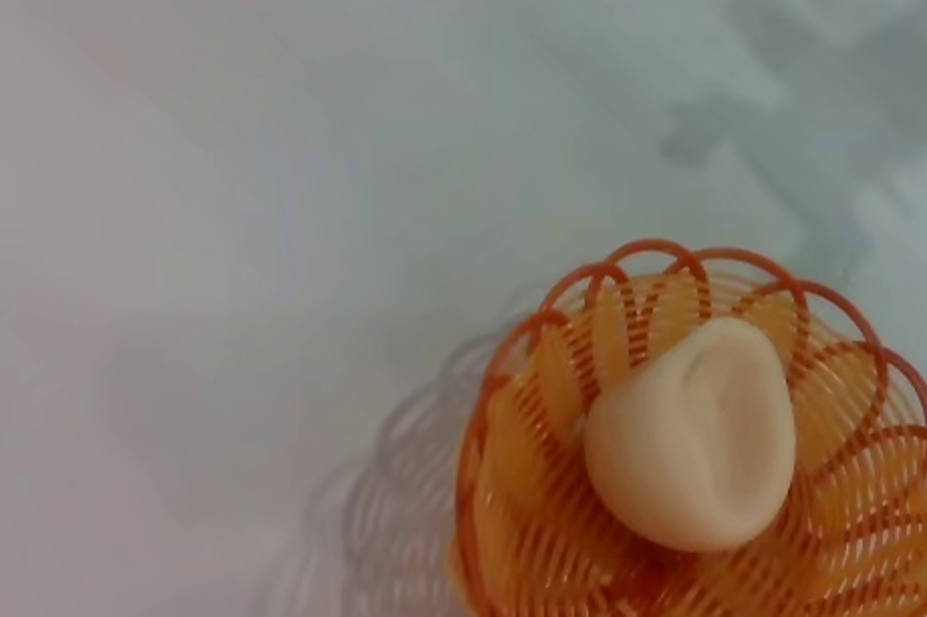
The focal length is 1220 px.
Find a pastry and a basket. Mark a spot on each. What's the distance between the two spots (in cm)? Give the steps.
Pastry: at (690, 436), depth ≈ 32.7 cm
Basket: at (847, 613), depth ≈ 33.7 cm
Gap across the image ≈ 6.6 cm
Depth gap = 33.7 − 32.7 = 1.0 cm
Straight-line distance = √(gap across the image² + depth gap²) = √(6.6² + 1.0²) = 6.7 cm
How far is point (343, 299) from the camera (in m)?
0.359
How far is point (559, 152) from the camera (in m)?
0.431
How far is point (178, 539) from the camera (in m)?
0.300
